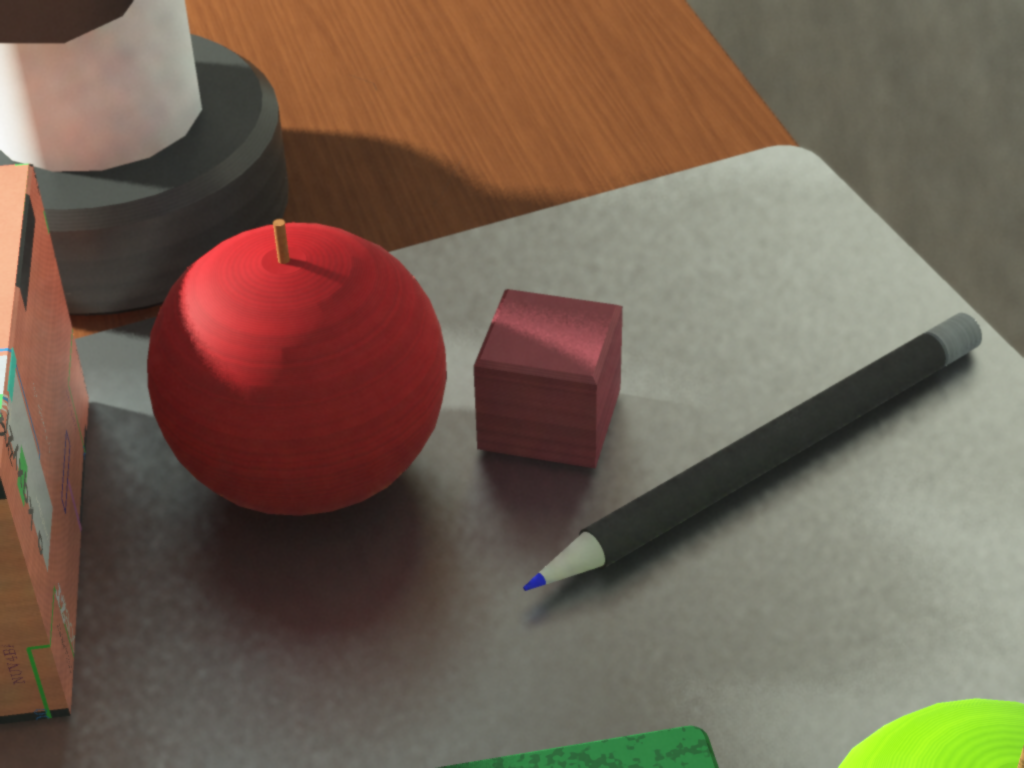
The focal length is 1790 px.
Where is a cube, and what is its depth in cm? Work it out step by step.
Position in the image: (548, 377)
Opposite edges: (535, 458), (558, 296)
Size in the image = √((558 − 535)² + (458 − 296)²) = 164 px
True size ≈ 3.9 cm
Depth = focal length × true size ÷ size in the image = 1790 × 3.9 ÷ 164 = 42.6 cm
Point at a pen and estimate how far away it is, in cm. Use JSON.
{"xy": [761, 450], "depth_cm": 42.0}
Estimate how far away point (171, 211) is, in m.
0.46
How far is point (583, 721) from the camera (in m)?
0.37
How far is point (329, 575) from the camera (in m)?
0.41
